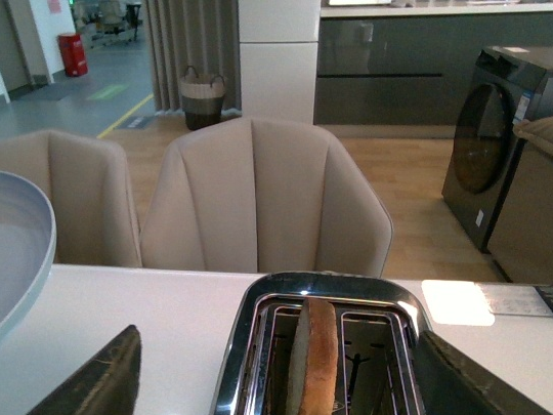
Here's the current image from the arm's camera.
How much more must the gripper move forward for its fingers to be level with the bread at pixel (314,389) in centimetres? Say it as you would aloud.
eight centimetres

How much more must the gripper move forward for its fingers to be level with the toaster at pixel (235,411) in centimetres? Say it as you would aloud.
nine centimetres

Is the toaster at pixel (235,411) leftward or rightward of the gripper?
left

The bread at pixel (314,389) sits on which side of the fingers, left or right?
right

